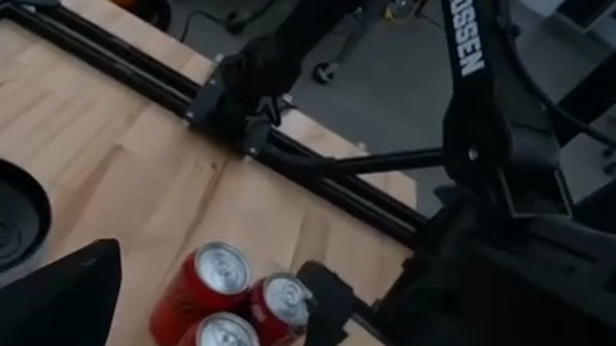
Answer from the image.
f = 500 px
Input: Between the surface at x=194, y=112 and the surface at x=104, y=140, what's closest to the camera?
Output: surface at x=104, y=140
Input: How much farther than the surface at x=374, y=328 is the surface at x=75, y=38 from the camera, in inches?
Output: 13
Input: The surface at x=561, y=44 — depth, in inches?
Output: 211
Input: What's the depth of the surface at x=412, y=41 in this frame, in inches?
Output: 158
